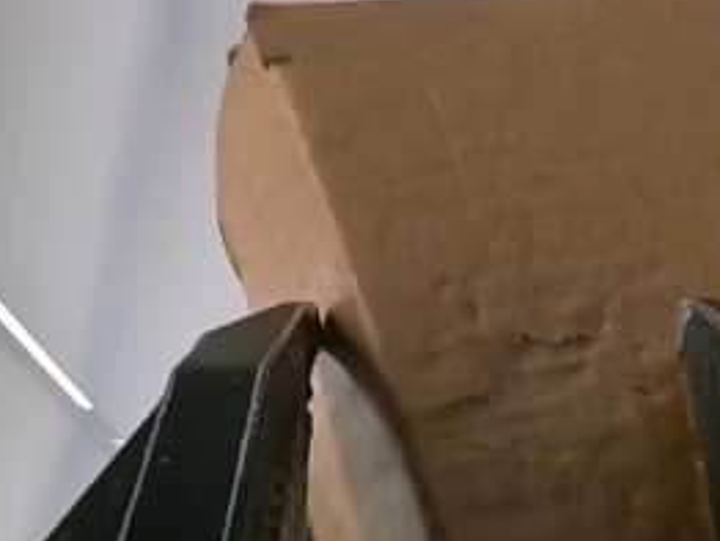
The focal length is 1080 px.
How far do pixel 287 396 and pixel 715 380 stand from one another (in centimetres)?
3.3

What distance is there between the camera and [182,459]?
73 millimetres

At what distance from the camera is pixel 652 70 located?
5.04 inches

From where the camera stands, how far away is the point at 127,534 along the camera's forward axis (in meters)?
0.068

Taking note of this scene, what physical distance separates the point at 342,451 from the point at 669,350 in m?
0.035

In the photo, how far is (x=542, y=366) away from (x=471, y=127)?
2.8 centimetres

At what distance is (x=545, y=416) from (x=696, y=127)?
45 mm

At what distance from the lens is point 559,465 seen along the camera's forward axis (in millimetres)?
98

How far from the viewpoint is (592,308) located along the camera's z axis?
107 mm

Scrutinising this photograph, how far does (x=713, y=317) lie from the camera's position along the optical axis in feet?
0.275

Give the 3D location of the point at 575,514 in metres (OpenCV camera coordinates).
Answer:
(0.019, 0.022, 0.095)

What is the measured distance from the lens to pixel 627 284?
4.28 inches

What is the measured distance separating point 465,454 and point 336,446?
2.2 cm

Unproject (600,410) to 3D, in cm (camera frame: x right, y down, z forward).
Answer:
(2.3, 1.3, 10.2)

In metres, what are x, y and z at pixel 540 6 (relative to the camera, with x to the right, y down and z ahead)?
(0.022, -0.031, 0.128)

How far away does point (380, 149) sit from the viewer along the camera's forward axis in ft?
0.365

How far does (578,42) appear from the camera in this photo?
0.415ft
